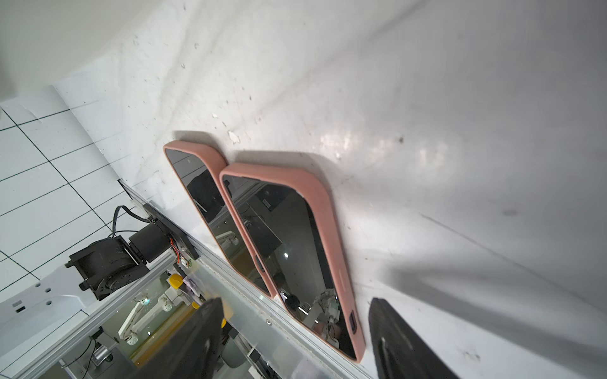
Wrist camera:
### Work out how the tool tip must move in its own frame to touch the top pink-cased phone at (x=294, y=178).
0.002 metres to the left, 0.052 metres up and 0.019 metres forward in the hand's frame.

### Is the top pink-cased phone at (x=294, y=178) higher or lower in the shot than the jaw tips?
The top pink-cased phone at (x=294, y=178) is higher in the shot.

